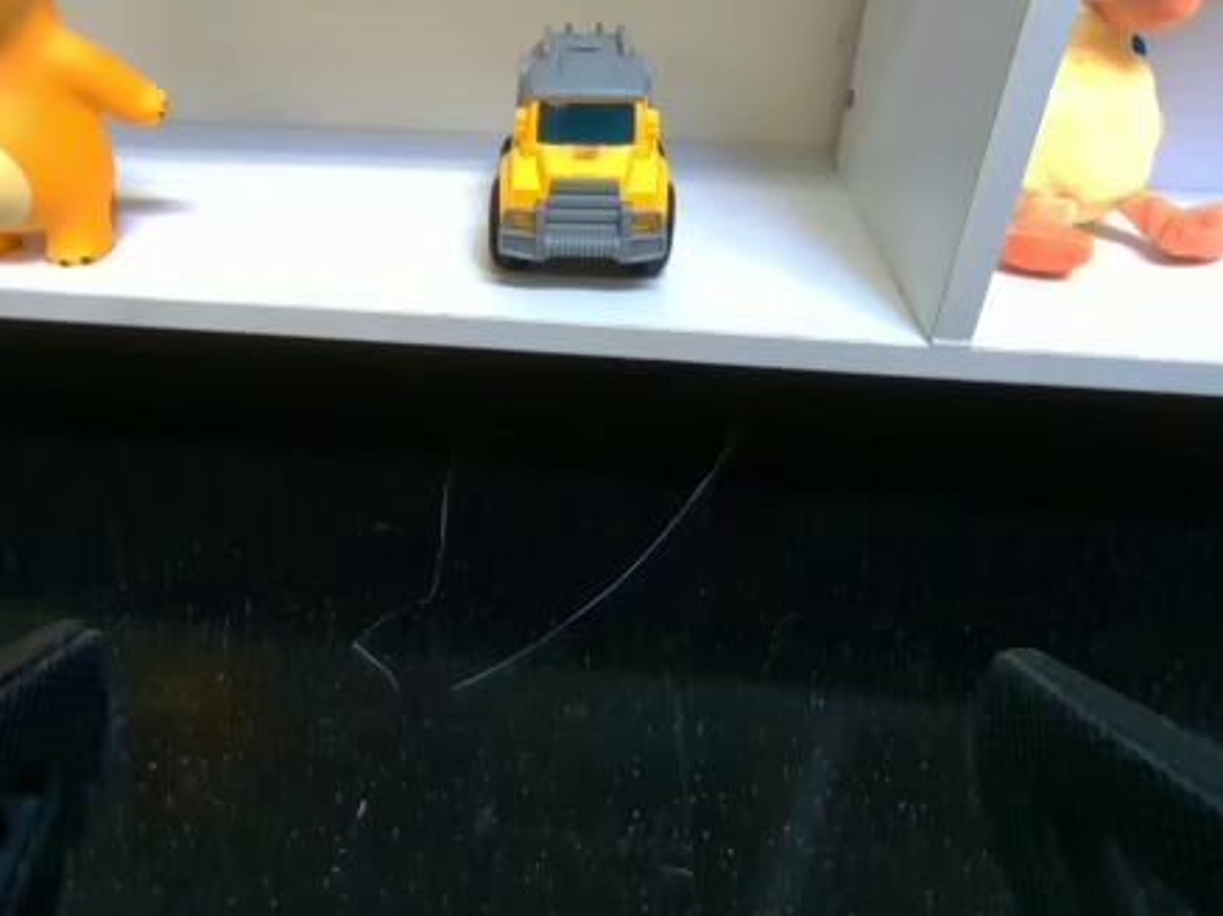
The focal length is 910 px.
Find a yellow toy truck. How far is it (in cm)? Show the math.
Position in the image: (584, 188)
Edges: (505, 146), (664, 150)
Size in pixels = √((664 - 505)² + (150 - 146)²) = 159 px
True size ≈ 5.2 cm
Depth = focal length · true size / size in pixels = 910 · 5.2 / 159 = 29.8 cm
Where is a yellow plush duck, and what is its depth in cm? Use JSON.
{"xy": [1087, 174], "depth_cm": 32.6}
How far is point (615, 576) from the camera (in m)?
0.327
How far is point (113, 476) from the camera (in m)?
0.377
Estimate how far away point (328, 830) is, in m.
0.245
